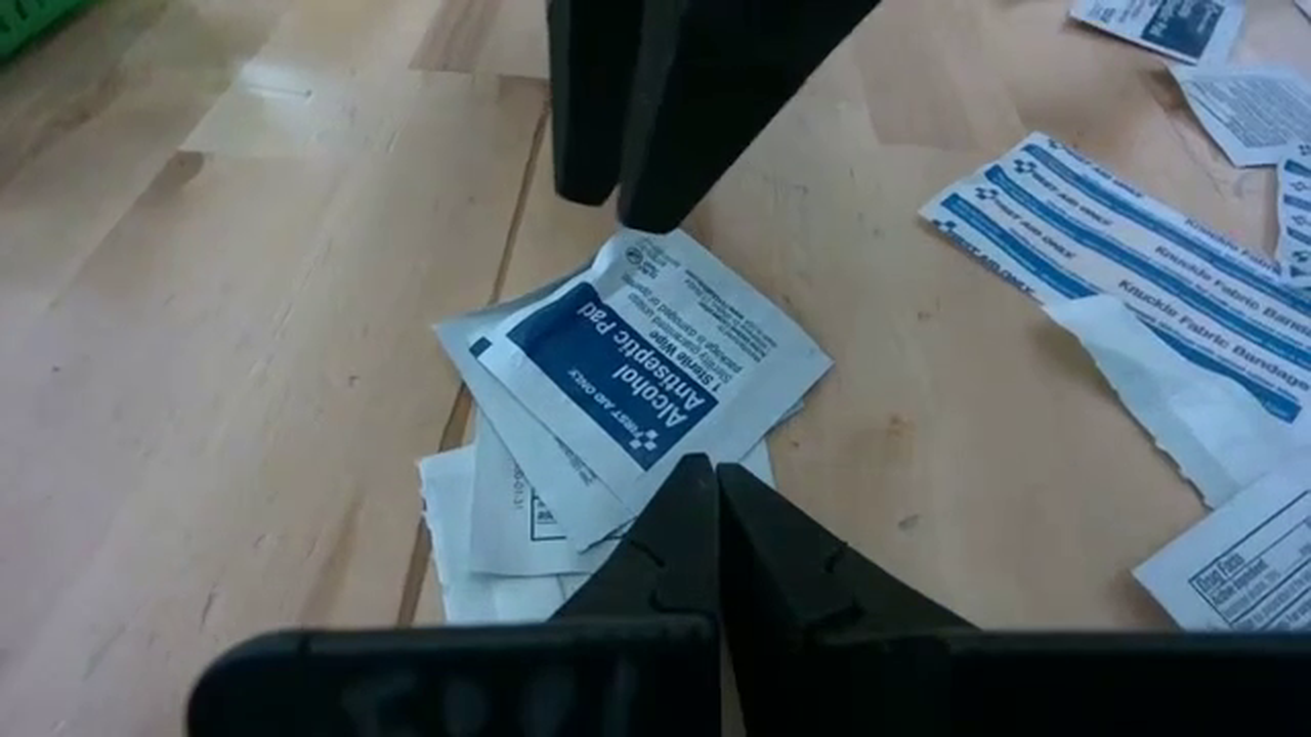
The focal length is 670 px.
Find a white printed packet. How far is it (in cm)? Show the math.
Position in the image: (658, 361)
Edges: (574, 279), (747, 452)
Size in the image = sqrt((747 - 574)**2 + (452 - 279)**2) = 245 px
Physical size ~ 4.9 cm
Distance from the camera = focal length * physical size / size in the image = 670 * 4.9 / 245 = 13.4 cm
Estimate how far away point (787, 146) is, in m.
0.172
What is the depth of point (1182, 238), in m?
0.158
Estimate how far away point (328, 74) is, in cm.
18.2
